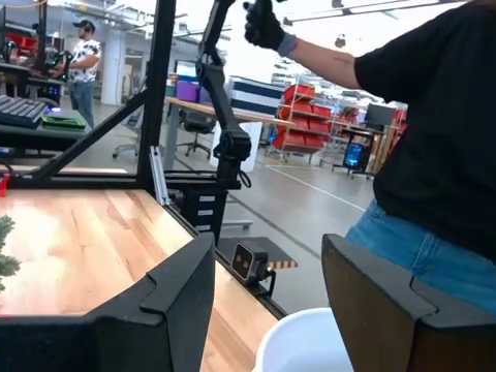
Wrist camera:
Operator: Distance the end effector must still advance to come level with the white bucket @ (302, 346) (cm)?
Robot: 8.9 centimeters
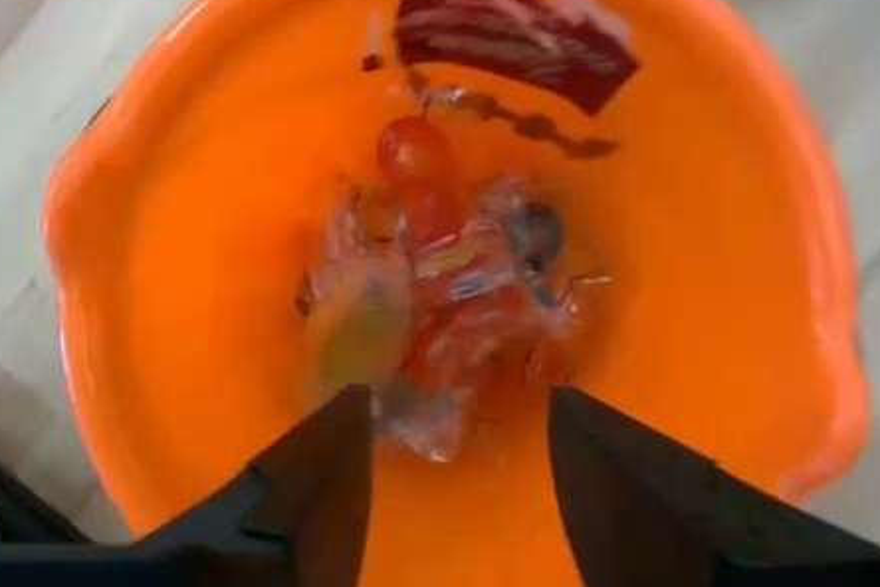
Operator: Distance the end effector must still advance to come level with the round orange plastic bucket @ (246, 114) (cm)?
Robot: 6.7 centimeters
